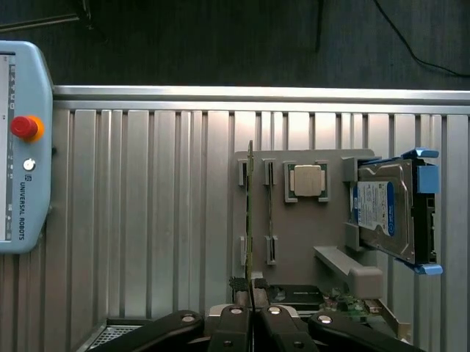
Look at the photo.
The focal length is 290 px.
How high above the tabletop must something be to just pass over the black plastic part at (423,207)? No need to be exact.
16 cm
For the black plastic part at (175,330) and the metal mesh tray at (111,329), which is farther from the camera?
the metal mesh tray
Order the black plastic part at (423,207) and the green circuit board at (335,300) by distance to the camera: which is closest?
the black plastic part
